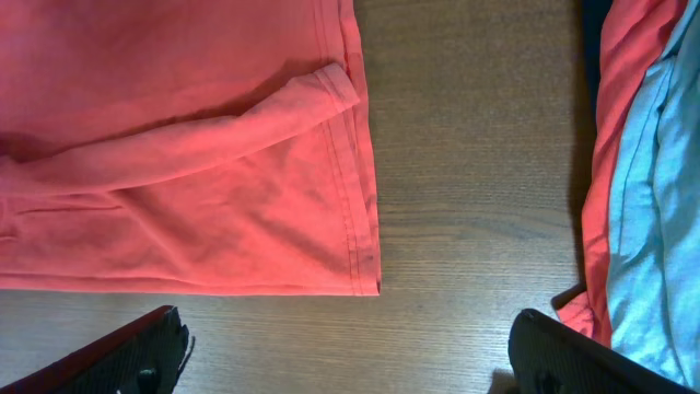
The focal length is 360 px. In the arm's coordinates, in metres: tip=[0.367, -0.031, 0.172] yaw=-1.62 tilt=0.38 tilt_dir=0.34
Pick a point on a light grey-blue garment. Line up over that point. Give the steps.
Light grey-blue garment: at (654, 189)
Going straight down, the gripper lands at: (384, 223)
Error right in the picture ≈ 0.166 m
Error up in the picture ≈ 0.030 m
Picture right, in the arm's axes = (cos(yaw), sin(yaw)) = (cos(-1.62), sin(-1.62)) = (-0.049, -0.999)
Picture up, in the arm's axes = (-sin(yaw), cos(yaw)) = (0.999, -0.049)
Move = error right × picture right + error up × picture up = 0.166 × (-0.049, -0.999) + 0.030 × (0.999, -0.049) = (0.022, -0.167) m
New position = tip + move = (0.367, -0.031) + (0.022, -0.167) = (0.389, -0.198) m
Distance to move = √(0.022² + (-0.167)²) = 0.168 m
Already lined up (within 0.02 m)? 0.168 ≥ 0.02, so no
